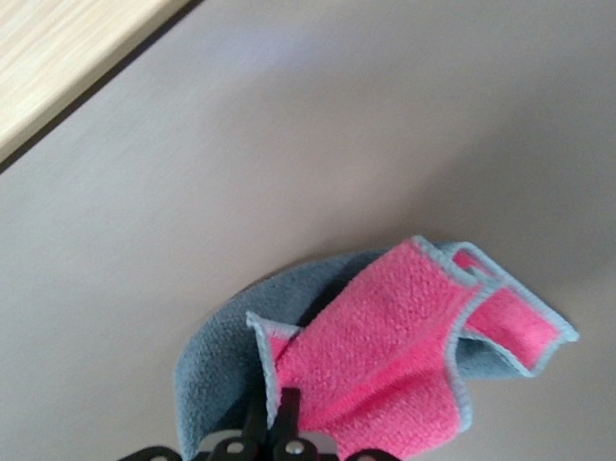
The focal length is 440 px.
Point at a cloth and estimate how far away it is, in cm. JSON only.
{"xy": [379, 333], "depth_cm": 16.2}
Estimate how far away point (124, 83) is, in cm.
16.7
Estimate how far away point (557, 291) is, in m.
0.201
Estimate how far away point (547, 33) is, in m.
0.164
